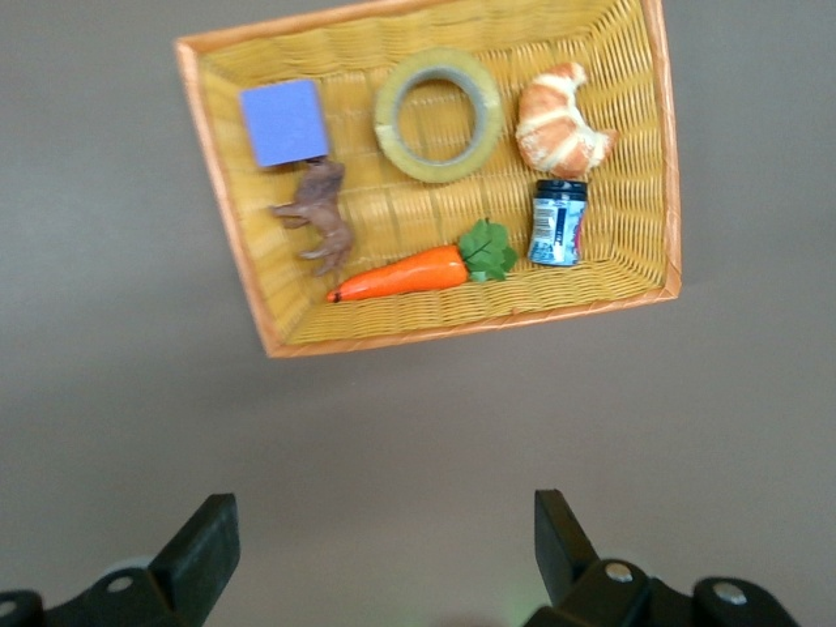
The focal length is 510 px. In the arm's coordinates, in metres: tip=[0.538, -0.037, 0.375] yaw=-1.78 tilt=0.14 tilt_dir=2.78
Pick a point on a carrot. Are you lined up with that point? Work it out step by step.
Carrot: pixel (414, 273)
Spot straight below the gripper: (413, 287)
Error right in the image ≈ 0.000 m
Error up in the image ≈ 0.013 m
Image right, in the arm's axes = (cos(yaw), sin(yaw)) = (cos(-1.78), sin(-1.78)) = (-0.208, -0.978)
Image up, in the arm's axes = (-sin(yaw), cos(yaw)) = (0.978, -0.208)
Move = error right · image right + error up · image up = 0.000 · (-0.208, -0.978) + 0.013 · (0.978, -0.208) = (0.013, -0.003) m
New position = tip + move = (0.538, -0.037) + (0.013, -0.003) = (0.551, -0.040) m
Distance to move = √(0.013² + (-0.003)²) = 0.013 m
Lined up (within 0.02 m)? 0.013 < 0.02, so yes
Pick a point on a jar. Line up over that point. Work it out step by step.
Jar: pixel (559, 222)
Spot straight below the gripper: (413, 287)
Error right in the image ≈ 0.134 m
Error up in the image ≈ 0.062 m
Image right, in the arm's axes = (cos(yaw), sin(yaw)) = (cos(-1.78), sin(-1.78)) = (-0.208, -0.978)
Image up, in the arm's axes = (-sin(yaw), cos(yaw)) = (0.978, -0.208)
Move = error right · image right + error up · image up = 0.134 · (-0.208, -0.978) + 0.062 · (0.978, -0.208) = (0.033, -0.144) m
New position = tip + move = (0.538, -0.037) + (0.033, -0.144) = (0.571, -0.181) m
Distance to move = √(0.033² + (-0.144)²) = 0.148 m
Already lined up (within 0.02 m)? 0.148 ≥ 0.02, so no
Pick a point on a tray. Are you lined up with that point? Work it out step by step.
Tray: pixel (269, 259)
Spot straight below the gripper: (413, 287)
Error right in the image ≈ -0.135 m
Error up in the image ≈ 0.031 m
Image right, in the arm's axes = (cos(yaw), sin(yaw)) = (cos(-1.78), sin(-1.78)) = (-0.208, -0.978)
Image up, in the arm's axes = (-sin(yaw), cos(yaw)) = (0.978, -0.208)
Move = error right · image right + error up · image up = -0.135 · (-0.208, -0.978) + 0.031 · (0.978, -0.208) = (0.058, 0.126) m
New position = tip + move = (0.538, -0.037) + (0.058, 0.126) = (0.596, 0.089) m
Distance to move = √(0.058² + 0.126²) = 0.139 m
Lined up (within 0.02 m)? 0.139 ≥ 0.02, so no
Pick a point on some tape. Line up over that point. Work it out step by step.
Tape: pixel (439, 115)
Spot straight below the gripper: (413, 287)
Error right in the image ≈ 0.025 m
Error up in the image ≈ 0.161 m
Image right, in the arm's axes = (cos(yaw), sin(yaw)) = (cos(-1.78), sin(-1.78)) = (-0.208, -0.978)
Image up, in the arm's axes = (-sin(yaw), cos(yaw)) = (0.978, -0.208)
Move = error right · image right + error up · image up = 0.025 · (-0.208, -0.978) + 0.161 · (0.978, -0.208) = (0.152, -0.058) m
New position = tip + move = (0.538, -0.037) + (0.152, -0.058) = (0.690, -0.095) m
Distance to move = √(0.152² + (-0.058)²) = 0.163 m
Already lined up (within 0.02 m)? 0.163 ≥ 0.02, so no
